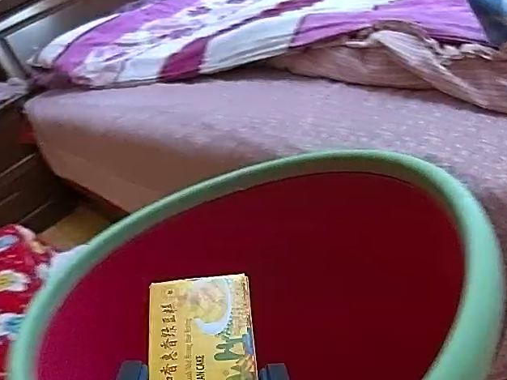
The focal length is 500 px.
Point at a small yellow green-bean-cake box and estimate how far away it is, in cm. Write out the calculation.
Location: (202, 358)
Endpoints: (147, 363), (255, 355)
Span in pixels = sqrt((255 - 147)^2 + (363 - 355)^2) = 108 px
Real span ≈ 2.6 cm
Distance from the camera = focal length * real span / span in pixels = 500 * 2.6 / 108 = 12.0 cm
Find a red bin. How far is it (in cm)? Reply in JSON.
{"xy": [350, 277], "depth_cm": 32.4}
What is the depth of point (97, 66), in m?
1.493
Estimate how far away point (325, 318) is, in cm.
35.4
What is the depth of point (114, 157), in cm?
119.9
